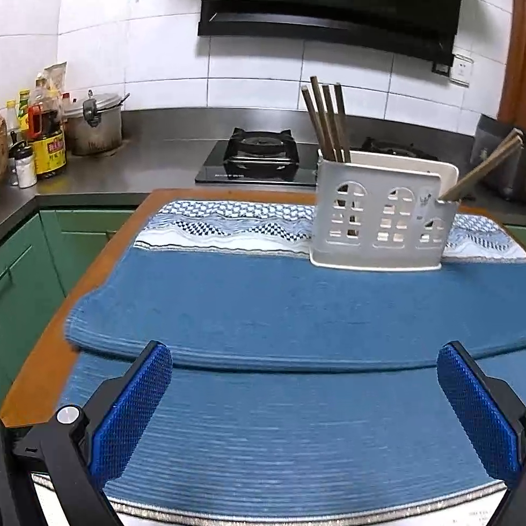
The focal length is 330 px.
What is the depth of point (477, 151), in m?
0.966
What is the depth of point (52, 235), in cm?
68.8
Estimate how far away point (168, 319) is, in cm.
31.5
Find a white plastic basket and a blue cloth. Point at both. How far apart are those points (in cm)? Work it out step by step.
White plastic basket: at (380, 215), depth: about 39.8 cm
Blue cloth: at (228, 312), depth: about 34.3 cm
Offset in the image plane: about 20.6 cm
Depth offset = 39.8 - 34.3 = 5.5 cm
Distance = sqrt(offset in the image plane^2 + depth offset^2) = sqrt(20.6^2 + 5.5^2) = 21.3 cm
